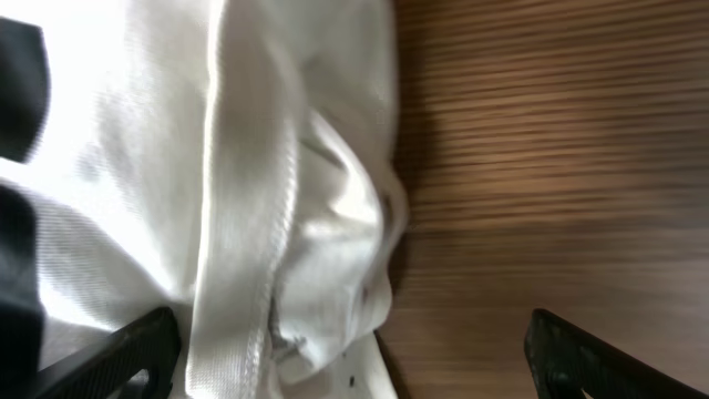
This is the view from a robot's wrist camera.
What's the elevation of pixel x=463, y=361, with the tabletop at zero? 0 mm
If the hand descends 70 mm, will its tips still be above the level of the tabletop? No
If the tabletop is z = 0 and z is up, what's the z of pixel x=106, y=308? 45 mm
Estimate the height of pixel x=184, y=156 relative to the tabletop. 36 mm
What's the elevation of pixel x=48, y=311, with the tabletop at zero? 47 mm
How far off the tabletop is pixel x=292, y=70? 29 mm
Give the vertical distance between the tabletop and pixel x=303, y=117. 33 mm
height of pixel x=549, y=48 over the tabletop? 0 mm
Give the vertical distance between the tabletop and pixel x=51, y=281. 46 mm
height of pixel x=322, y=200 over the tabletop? 34 mm
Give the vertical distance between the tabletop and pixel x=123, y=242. 41 mm
